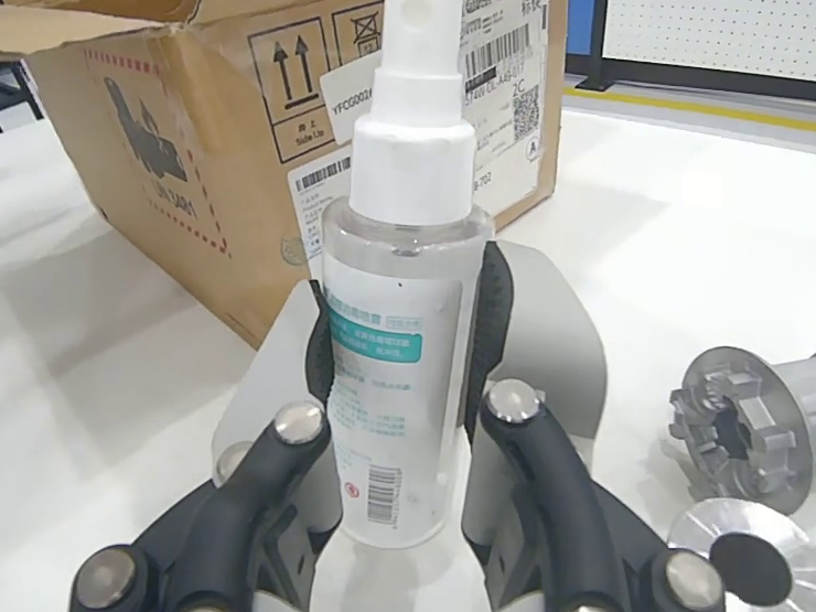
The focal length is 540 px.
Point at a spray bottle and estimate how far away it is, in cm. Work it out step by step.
Position in the image: (401, 250)
Edge pixels: (323, 264), (480, 267)
Apparent size = √((480 - 323)² + (267 - 264)²) = 157 px
Physical size ≈ 3.2 cm
Depth = focal length × physical size / apparent size = 540 × 3.2 / 157 = 11.0 cm
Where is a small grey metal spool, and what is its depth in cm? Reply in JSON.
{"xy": [779, 587], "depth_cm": 12.6}
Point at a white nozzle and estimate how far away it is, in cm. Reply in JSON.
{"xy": [411, 162], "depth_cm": 9.9}
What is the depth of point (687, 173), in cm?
39.6
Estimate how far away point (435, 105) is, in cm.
9.9
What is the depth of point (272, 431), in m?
0.085
